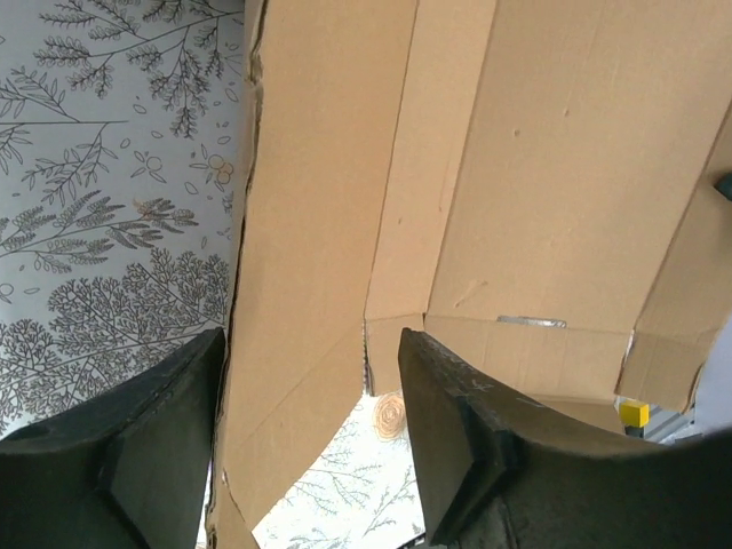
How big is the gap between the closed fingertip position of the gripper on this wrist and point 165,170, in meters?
0.171

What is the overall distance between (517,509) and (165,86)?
0.897 feet

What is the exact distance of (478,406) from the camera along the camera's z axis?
8.8 cm

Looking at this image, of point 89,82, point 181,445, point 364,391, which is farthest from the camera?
point 364,391

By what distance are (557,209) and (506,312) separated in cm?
8.6

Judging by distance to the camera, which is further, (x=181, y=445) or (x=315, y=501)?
(x=315, y=501)

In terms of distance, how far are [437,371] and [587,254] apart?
31.5 cm

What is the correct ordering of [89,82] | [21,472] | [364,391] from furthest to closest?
[364,391], [89,82], [21,472]

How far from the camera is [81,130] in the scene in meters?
0.237

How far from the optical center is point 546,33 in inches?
12.50

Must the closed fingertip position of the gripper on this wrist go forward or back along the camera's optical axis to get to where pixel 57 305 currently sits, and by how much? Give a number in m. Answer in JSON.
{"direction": "forward", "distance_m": 0.084}

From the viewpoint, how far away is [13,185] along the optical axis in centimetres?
21.8

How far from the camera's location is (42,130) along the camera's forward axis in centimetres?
22.6

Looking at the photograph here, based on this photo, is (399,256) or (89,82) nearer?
(89,82)

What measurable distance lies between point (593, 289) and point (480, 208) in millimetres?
117

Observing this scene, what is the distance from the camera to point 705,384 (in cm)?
81.6

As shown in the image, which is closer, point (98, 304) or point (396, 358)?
point (98, 304)

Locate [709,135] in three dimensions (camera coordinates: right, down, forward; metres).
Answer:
(0.235, -0.095, 0.356)

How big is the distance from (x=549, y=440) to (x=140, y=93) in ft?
0.868

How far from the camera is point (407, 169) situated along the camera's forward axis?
33.2cm

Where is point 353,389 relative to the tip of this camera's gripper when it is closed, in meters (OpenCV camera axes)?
(0.005, 0.061, 0.200)

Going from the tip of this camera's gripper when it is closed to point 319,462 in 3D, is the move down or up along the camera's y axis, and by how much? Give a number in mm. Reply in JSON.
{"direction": "down", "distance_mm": 113}

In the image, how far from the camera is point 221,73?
0.932 feet

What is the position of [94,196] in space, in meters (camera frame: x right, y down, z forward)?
(-0.140, -0.040, 0.242)

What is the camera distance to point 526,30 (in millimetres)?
315

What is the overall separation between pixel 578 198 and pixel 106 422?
357mm

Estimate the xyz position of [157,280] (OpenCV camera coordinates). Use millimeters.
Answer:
(-116, 4, 264)
